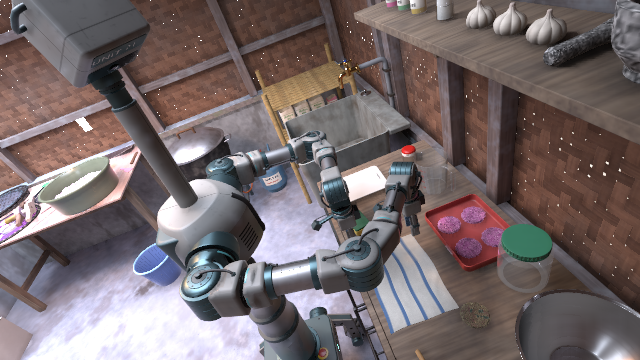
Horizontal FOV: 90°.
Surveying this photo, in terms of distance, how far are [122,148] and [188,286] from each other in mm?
2484

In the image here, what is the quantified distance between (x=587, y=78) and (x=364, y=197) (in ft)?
3.139

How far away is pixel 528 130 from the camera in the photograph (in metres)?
0.954

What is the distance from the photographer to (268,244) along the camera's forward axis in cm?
248.0

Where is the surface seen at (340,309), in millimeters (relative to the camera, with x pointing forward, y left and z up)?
(1891, -120, -760)

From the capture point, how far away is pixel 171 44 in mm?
2477

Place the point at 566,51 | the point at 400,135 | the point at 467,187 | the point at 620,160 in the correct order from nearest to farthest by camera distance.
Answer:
1. the point at 566,51
2. the point at 620,160
3. the point at 467,187
4. the point at 400,135

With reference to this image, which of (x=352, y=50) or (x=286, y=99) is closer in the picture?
(x=286, y=99)

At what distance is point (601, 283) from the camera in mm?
879

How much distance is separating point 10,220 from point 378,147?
8.311ft

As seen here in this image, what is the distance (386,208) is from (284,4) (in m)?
2.299

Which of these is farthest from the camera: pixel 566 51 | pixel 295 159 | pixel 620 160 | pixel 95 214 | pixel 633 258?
pixel 95 214

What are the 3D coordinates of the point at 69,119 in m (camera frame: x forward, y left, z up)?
(2.555, 1.988, 0.480)

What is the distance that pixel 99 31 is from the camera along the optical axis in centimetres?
52.0

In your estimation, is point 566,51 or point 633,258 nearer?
point 566,51

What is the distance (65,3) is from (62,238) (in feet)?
11.187

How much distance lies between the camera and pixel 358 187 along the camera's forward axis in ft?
4.524

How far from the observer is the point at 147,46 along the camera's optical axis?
2.448 m

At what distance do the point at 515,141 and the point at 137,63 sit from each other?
103.42 inches

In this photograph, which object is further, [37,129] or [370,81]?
[37,129]

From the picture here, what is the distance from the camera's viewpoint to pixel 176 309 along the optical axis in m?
2.255

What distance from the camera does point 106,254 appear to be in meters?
3.010

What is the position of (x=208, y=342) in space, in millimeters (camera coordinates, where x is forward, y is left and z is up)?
(1981, 686, -1000)
